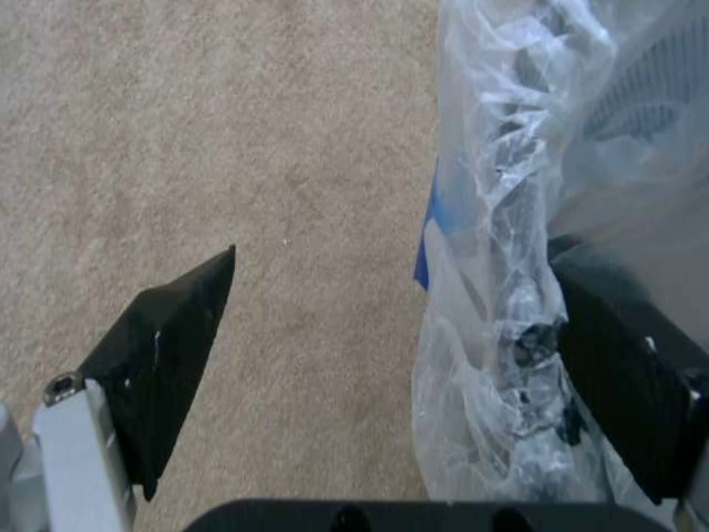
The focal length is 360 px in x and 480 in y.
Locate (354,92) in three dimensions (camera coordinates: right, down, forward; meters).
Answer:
(0.000, -0.136, 0.368)

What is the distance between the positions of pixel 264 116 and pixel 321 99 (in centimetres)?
6.0

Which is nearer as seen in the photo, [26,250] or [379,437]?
[379,437]

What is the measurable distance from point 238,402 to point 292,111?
8.64 inches

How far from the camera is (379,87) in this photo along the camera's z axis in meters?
0.366

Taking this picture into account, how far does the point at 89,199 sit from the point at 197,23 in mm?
182

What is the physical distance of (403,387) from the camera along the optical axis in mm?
303

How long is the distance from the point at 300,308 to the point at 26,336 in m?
0.260

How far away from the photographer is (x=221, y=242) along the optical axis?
0.352 m

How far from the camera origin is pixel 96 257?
0.349 meters

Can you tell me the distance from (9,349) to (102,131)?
0.592 feet

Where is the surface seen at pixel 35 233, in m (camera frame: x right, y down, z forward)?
(-0.322, -0.026, 0.354)

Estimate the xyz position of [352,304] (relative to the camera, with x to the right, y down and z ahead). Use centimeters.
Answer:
(-0.2, 2.4, 32.7)

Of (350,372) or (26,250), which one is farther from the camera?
(26,250)

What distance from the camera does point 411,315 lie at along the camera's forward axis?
316 mm

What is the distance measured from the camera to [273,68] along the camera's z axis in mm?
377

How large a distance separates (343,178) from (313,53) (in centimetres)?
11.1

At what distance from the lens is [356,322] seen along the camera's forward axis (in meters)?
0.322

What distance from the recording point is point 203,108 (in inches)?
14.65

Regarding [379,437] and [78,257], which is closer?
[379,437]

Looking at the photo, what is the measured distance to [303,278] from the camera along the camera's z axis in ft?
1.112
